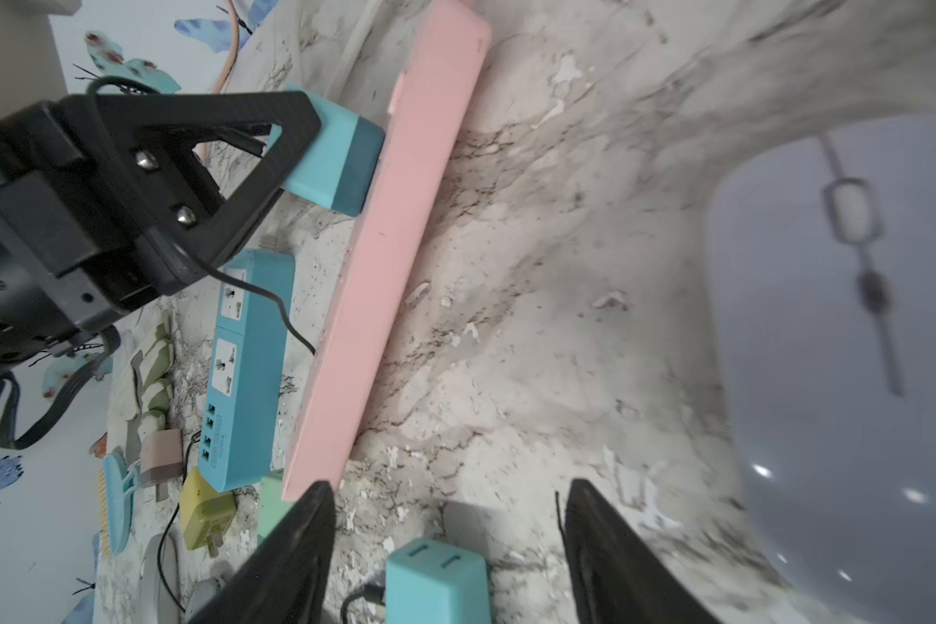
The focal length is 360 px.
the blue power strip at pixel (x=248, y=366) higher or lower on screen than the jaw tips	higher
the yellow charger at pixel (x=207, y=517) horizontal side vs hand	left
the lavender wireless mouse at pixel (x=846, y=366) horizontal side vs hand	right
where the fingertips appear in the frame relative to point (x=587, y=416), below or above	below
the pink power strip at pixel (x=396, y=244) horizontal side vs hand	left
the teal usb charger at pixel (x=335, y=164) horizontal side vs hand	left
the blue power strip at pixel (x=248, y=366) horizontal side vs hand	left
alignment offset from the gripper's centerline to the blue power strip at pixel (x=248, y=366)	left: 13 centimeters and down: 6 centimeters
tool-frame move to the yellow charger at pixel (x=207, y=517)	left: 18 centimeters, down: 17 centimeters and forward: 11 centimeters
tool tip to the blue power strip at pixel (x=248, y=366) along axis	14 centimeters
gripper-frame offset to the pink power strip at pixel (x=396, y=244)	left: 2 centimeters, up: 4 centimeters and forward: 9 centimeters
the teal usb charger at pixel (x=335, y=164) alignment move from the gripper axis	left: 4 centimeters and up: 7 centimeters
